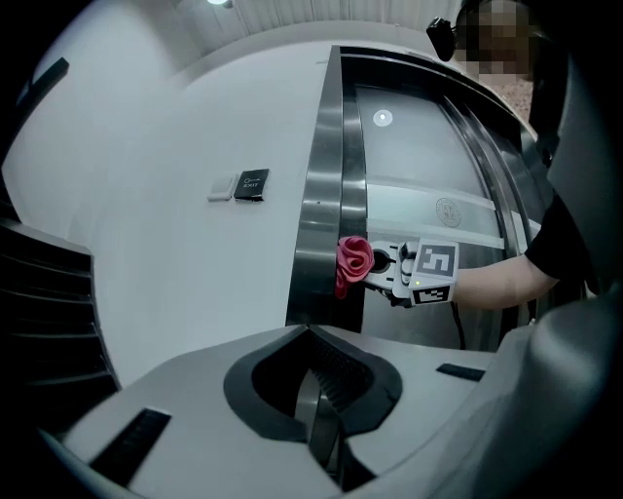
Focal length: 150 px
From where the picture was taken, the spot at <221, 169> is about 43 centimeters away.
The vector from the spot at <223, 196> to the spot at <221, 169> has a length of 13 centimeters.
The picture puts the spot at <296, 170> at a depth of 38 centimeters.
The estimated distance from the spot at <315, 228> to the spot at <261, 218> is 17 centimeters.
